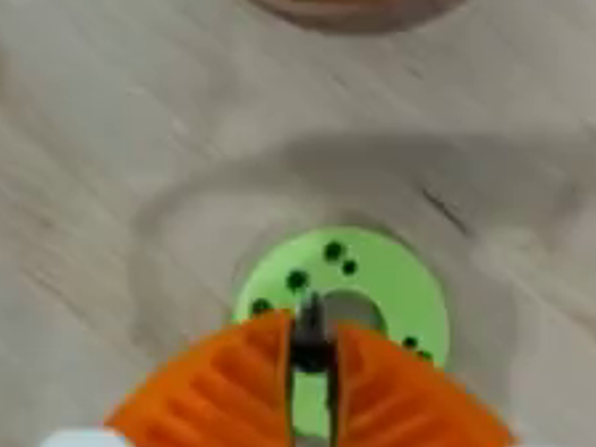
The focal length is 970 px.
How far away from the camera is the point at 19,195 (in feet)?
1.36

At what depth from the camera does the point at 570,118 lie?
0.42m

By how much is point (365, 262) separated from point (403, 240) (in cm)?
2.8

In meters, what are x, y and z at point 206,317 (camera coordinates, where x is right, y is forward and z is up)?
(-0.040, 0.419, -0.041)

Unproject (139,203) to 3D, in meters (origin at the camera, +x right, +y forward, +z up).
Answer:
(-0.068, 0.416, 0.008)

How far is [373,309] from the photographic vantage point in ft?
1.37

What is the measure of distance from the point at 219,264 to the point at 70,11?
12.2 cm

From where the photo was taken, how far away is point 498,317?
0.42 meters

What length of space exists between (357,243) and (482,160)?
0.222 feet

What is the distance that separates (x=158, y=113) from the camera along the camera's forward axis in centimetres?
41.3

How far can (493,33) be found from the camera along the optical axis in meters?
0.42

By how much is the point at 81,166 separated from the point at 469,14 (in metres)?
0.18

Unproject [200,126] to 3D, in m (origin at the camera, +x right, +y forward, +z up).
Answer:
(-0.041, 0.414, 0.041)

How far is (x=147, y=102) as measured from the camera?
0.41 meters

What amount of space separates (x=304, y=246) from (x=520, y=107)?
110mm

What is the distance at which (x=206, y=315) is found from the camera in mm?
419

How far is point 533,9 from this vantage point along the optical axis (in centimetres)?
41.6
